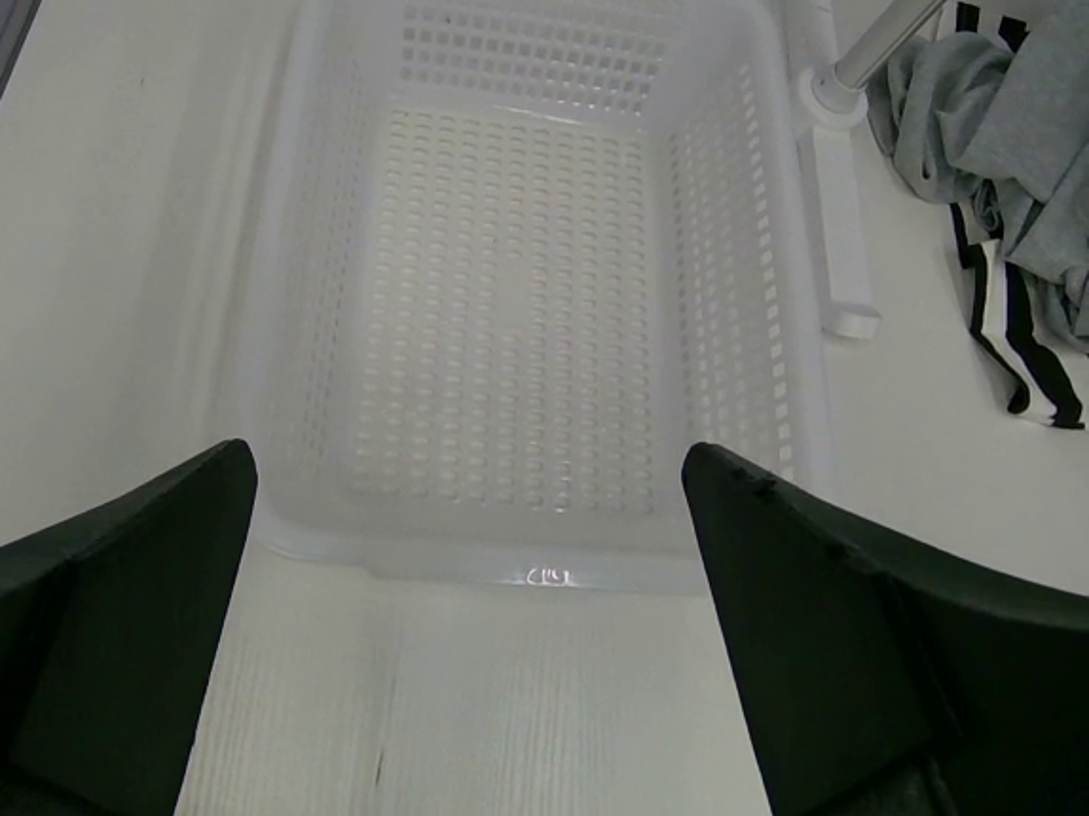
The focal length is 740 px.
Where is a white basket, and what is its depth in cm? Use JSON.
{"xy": [530, 276], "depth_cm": 45.6}
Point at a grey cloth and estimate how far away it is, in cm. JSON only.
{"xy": [981, 124], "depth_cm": 49.2}
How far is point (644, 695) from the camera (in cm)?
38.2
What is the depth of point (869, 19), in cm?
58.9
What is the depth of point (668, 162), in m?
0.488
